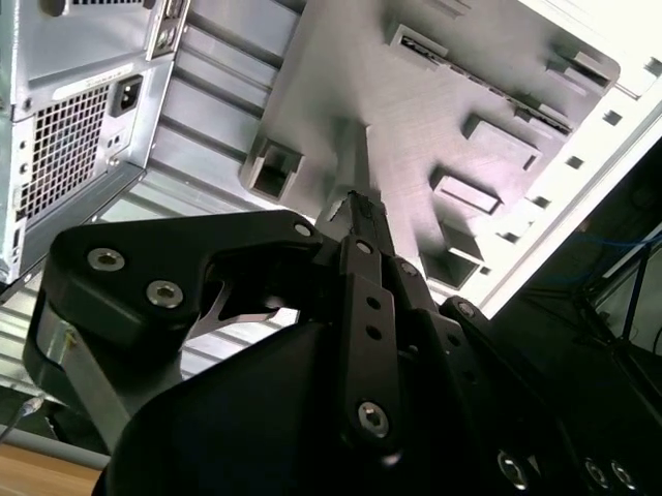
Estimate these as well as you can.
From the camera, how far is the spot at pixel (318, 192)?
34.1 centimeters.
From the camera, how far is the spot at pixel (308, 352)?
8.3 centimeters.
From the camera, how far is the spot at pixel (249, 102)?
31.2 centimeters.
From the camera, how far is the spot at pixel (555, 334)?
142.4 centimeters.
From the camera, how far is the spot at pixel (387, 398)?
7.2 centimeters.
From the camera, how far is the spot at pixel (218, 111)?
31.6 centimeters.
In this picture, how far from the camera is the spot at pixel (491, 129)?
29.7 centimeters.
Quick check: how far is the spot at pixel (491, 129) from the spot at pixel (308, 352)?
26.8 centimeters.
